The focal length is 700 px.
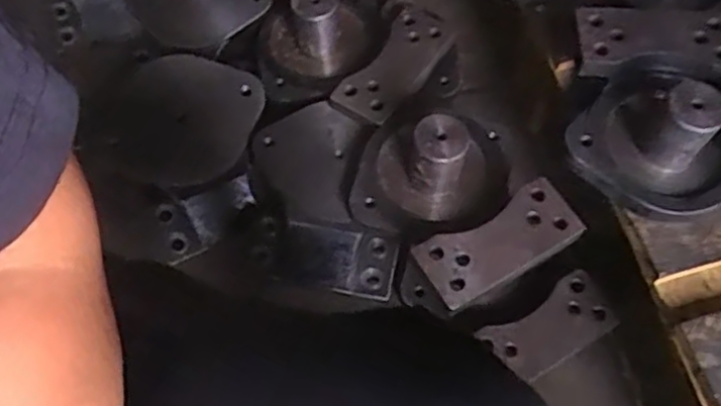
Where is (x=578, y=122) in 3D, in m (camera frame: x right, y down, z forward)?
(0.194, -0.072, 0.627)

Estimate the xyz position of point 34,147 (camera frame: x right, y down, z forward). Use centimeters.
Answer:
(-8.7, -1.5, 18.9)

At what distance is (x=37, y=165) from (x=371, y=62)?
659 mm

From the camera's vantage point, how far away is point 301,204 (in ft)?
2.234

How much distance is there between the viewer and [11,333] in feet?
0.591

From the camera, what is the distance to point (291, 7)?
0.744 metres

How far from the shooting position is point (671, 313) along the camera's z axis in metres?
0.579

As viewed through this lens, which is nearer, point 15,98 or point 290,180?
point 15,98

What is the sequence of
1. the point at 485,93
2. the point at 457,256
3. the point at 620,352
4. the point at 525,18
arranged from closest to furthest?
the point at 457,256, the point at 620,352, the point at 525,18, the point at 485,93

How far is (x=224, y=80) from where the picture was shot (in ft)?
2.416

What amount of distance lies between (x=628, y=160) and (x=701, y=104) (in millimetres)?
71

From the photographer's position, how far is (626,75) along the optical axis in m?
0.618

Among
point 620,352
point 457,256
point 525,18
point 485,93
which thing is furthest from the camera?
point 485,93

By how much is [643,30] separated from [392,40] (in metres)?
0.266

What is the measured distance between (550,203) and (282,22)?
14.39 inches

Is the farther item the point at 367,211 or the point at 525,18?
the point at 525,18

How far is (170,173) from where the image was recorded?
0.696 m

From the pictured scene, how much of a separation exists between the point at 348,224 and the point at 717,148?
32.0 centimetres

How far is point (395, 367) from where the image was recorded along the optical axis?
0.713ft

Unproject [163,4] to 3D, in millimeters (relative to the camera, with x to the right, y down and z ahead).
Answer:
(-228, -229, 812)

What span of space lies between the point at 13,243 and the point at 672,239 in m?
0.540

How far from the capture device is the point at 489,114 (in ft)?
2.676
